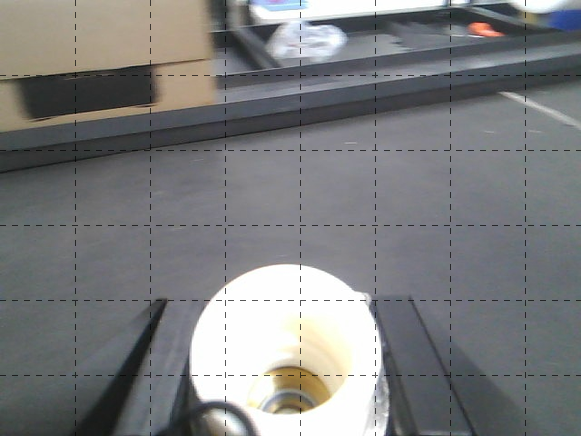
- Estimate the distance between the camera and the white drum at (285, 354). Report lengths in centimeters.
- 13 centimetres
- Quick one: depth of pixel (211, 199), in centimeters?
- 76 centimetres
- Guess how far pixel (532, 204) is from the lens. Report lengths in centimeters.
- 75 centimetres
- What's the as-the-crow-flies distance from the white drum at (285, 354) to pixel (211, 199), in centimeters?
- 64 centimetres
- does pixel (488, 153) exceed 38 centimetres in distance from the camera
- yes
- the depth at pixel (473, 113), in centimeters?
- 105 centimetres
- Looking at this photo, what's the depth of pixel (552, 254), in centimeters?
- 65 centimetres
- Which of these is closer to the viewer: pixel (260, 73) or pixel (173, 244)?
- pixel (173, 244)
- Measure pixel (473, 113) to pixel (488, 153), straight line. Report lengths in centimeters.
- 20 centimetres
